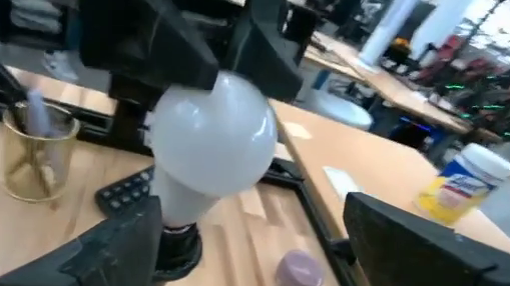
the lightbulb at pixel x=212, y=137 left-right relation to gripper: left
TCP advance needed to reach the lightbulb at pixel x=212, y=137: 27 mm
